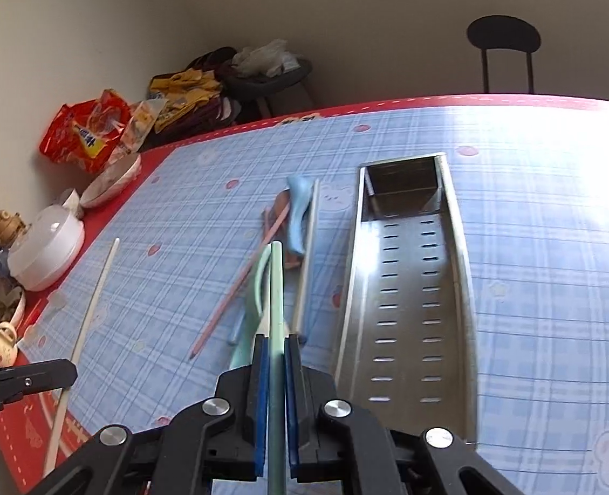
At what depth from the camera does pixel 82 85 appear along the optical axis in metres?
0.80

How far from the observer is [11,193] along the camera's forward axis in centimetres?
64.1

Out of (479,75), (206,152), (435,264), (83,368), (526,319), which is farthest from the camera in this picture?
(479,75)

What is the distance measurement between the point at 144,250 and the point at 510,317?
0.49 metres

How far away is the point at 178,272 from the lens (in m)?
0.41

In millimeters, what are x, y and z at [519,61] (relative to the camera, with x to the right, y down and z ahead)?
(774, -653, 849)

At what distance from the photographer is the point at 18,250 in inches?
19.52

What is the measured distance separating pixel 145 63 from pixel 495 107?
1159mm

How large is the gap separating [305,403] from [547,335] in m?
0.22

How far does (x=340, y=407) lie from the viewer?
8.0 centimetres

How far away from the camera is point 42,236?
520mm

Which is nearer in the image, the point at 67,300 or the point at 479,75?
the point at 67,300

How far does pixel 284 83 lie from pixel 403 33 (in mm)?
485

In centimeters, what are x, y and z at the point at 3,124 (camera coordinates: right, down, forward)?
(-82.6, -35.9, 59.0)

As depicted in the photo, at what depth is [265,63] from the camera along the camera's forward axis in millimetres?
1036

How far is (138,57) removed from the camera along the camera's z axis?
973 mm

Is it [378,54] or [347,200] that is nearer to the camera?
[347,200]

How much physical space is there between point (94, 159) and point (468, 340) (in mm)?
901

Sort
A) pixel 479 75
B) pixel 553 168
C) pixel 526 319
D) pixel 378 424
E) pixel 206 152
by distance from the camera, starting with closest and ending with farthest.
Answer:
pixel 378 424 → pixel 526 319 → pixel 553 168 → pixel 206 152 → pixel 479 75

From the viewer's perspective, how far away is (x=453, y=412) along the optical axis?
0.19 meters

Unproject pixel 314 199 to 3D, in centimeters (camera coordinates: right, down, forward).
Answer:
(1.2, -5.7, 39.8)

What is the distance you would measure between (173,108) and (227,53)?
1.314ft

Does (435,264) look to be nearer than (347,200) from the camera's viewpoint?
Yes
